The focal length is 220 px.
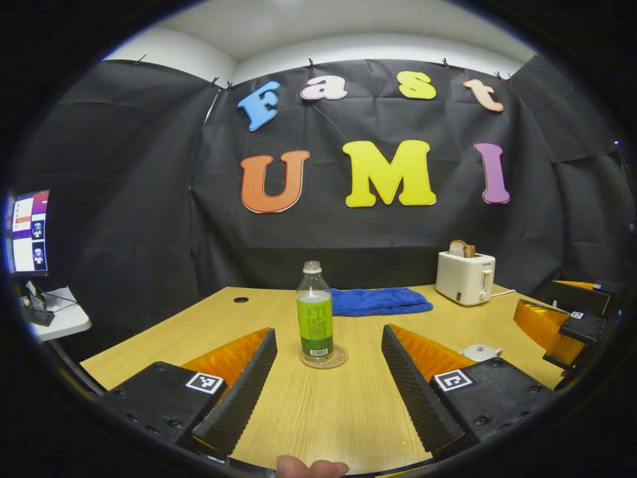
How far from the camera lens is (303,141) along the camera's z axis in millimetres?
786

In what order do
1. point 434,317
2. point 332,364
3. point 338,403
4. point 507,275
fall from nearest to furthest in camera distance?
point 338,403 < point 332,364 < point 434,317 < point 507,275

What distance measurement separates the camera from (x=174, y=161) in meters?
0.741

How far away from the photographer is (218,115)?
88.9 cm

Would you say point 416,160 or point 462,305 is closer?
point 462,305

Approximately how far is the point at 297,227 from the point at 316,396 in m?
0.620

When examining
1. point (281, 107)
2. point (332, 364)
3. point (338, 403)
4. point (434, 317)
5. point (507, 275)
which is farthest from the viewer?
point (281, 107)

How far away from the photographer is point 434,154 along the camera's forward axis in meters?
0.660

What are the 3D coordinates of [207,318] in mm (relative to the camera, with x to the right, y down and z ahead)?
(-308, 246, 487)

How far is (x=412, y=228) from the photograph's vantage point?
0.674 metres

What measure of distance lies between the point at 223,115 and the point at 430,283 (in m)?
1.351

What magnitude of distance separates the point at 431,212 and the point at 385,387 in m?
0.640

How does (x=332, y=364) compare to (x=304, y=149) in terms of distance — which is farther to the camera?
(x=304, y=149)

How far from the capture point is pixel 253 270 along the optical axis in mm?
801

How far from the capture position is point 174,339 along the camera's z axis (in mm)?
343

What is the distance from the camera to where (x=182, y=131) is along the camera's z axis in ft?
2.483

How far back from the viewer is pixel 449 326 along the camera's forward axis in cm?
37.0

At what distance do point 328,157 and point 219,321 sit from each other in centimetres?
72.4

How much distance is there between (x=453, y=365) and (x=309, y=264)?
264 millimetres

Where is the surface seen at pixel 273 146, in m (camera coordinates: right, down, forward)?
(-0.195, -0.451, 0.818)

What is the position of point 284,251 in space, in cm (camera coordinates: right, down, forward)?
(-12.5, 5.3, 76.3)

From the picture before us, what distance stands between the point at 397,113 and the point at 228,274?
1.051 m

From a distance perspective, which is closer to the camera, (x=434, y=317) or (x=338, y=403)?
(x=338, y=403)
